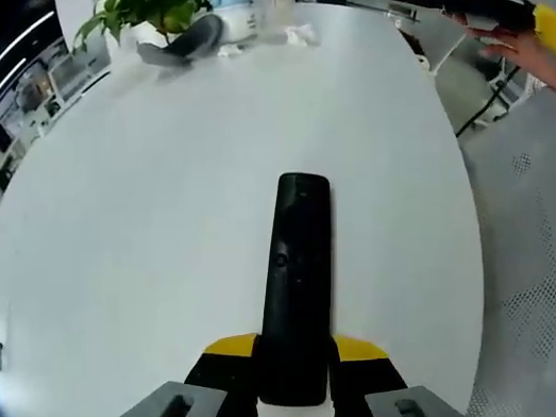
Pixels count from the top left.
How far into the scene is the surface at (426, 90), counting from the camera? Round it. 26cm
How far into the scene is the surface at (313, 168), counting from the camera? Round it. 18cm
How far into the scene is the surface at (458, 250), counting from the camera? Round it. 13cm
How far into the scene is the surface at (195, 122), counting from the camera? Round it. 23cm
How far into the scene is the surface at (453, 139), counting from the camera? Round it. 20cm
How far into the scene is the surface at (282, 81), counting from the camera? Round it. 26cm
